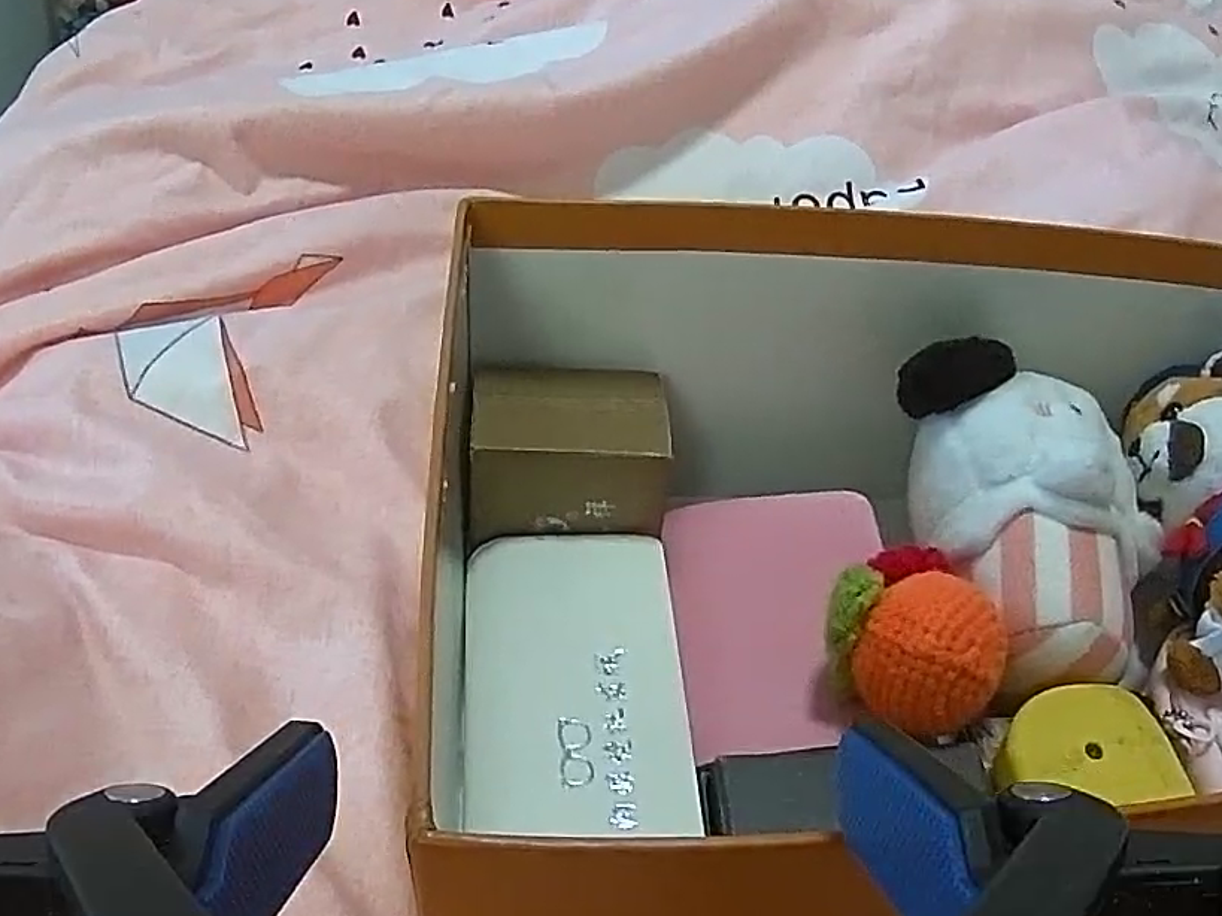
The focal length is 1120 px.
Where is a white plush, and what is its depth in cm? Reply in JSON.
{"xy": [1022, 496], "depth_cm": 30.1}
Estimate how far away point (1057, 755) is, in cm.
25.2
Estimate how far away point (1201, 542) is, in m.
0.29
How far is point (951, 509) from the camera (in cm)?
31.5
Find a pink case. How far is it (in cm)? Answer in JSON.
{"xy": [763, 612], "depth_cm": 32.0}
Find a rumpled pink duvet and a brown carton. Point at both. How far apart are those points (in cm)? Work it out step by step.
Rumpled pink duvet: pixel (60, 406), depth ≈ 34.4 cm
Brown carton: pixel (566, 451), depth ≈ 31.3 cm
Offset in the image plane ≈ 17.2 cm
Depth offset = 34.4 − 31.3 = 3.1 cm
Total distance = √(offset in the image plane² + depth offset²) = √(17.2² + 3.1²) = 17.5 cm
